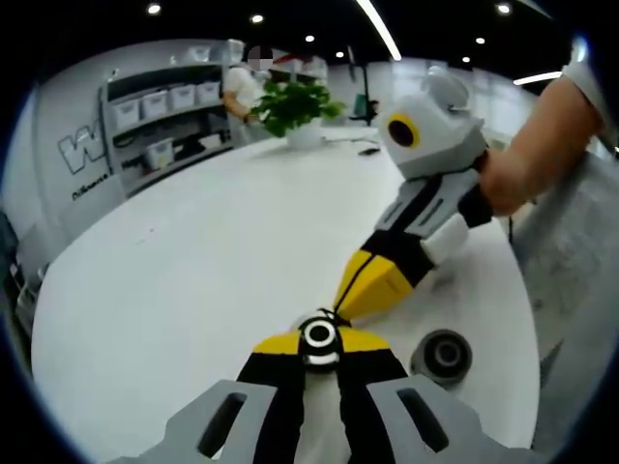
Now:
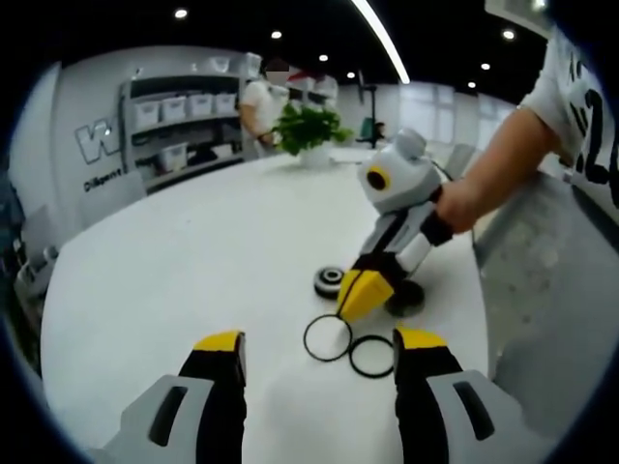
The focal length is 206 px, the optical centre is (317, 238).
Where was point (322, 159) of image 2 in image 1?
[313, 138]
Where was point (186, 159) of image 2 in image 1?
[172, 154]
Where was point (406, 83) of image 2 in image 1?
[398, 60]
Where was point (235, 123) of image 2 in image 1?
[221, 111]
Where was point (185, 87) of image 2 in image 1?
[165, 81]
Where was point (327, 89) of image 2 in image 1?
[316, 70]
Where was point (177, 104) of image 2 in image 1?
[158, 100]
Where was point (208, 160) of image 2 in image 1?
[196, 153]
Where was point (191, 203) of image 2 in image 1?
[163, 205]
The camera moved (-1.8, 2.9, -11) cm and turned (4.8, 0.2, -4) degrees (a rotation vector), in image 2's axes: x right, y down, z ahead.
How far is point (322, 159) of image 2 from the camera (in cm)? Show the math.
Same point in image 1: (313, 138)
Lens distortion: too large to triangulate
Depth by eye ~ 88.2 cm
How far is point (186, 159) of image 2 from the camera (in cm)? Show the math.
Same point in image 1: (172, 154)
Lens distortion: too large to triangulate
Depth by eye ~ 183.8 cm
